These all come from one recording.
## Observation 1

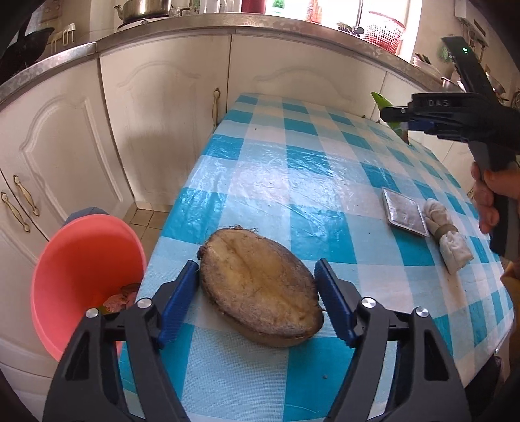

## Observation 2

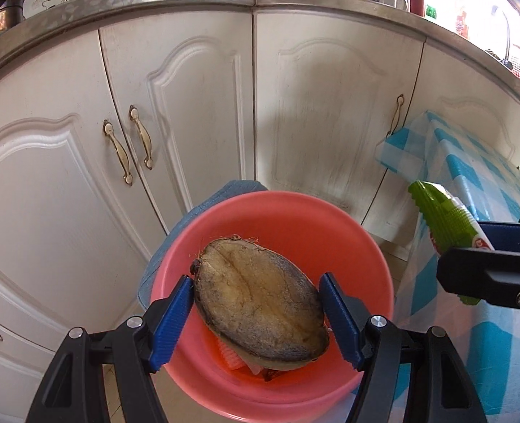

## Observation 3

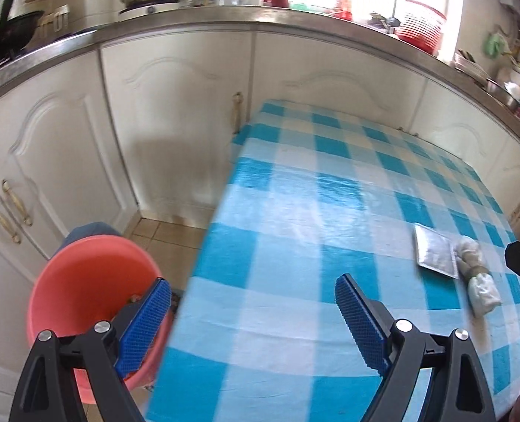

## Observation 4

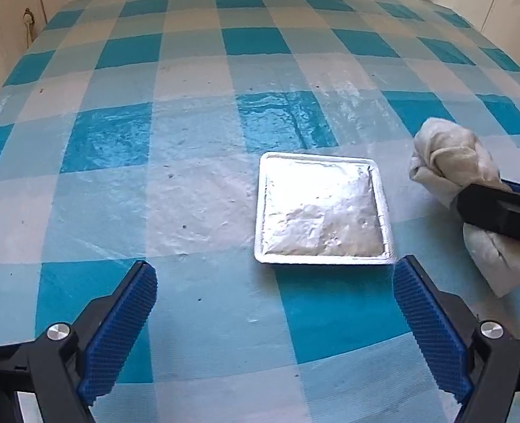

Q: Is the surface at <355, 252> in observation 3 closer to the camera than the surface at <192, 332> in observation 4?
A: No
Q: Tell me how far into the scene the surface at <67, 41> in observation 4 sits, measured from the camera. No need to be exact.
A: 10 inches
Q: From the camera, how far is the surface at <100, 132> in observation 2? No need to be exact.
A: 10 inches
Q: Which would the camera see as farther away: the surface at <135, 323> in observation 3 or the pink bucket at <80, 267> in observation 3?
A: The pink bucket at <80, 267> in observation 3
